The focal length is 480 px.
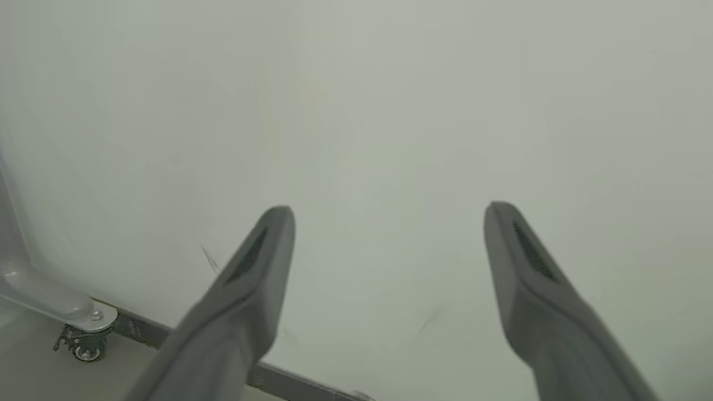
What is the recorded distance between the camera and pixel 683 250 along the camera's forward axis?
14.04 inches

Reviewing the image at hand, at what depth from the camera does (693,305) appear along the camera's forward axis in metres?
0.362

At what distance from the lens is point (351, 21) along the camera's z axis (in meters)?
0.380

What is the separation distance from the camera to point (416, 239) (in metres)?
0.406

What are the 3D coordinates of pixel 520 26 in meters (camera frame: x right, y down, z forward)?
(0.117, -0.123, 0.351)

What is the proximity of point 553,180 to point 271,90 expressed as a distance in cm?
23.7

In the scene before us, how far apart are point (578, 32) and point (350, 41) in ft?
0.538

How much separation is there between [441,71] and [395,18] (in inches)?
2.04

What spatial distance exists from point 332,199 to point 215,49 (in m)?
0.157

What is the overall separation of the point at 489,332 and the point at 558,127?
0.178 metres

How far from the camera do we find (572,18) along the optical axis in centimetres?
34.0

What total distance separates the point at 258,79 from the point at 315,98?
0.052m

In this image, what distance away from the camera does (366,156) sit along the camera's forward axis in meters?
0.402

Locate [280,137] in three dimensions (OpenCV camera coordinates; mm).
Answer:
(-64, -53, 418)

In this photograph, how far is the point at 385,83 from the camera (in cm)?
38.5

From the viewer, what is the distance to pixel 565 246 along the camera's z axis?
1.240ft

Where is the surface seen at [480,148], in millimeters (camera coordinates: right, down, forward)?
(96, -40, 379)

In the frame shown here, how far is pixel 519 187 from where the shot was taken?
0.377 m
